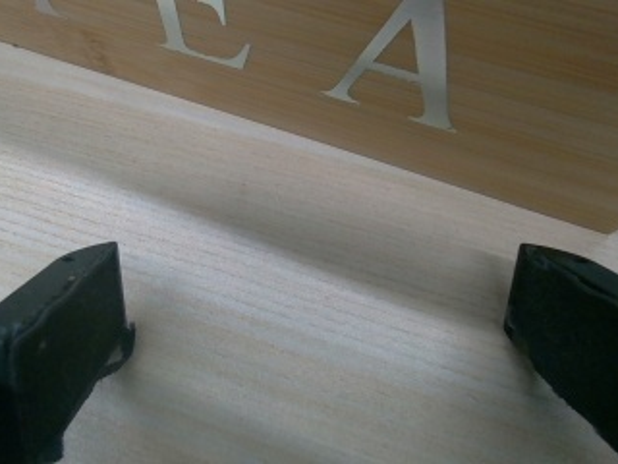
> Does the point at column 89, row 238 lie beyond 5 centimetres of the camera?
Yep.
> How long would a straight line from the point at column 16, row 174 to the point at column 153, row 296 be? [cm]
About 5.7 centimetres.
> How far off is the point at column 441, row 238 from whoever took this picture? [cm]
About 11.1 centimetres.
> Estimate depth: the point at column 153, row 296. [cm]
About 9.9 centimetres.
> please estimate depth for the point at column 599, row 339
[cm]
About 6.8 centimetres.
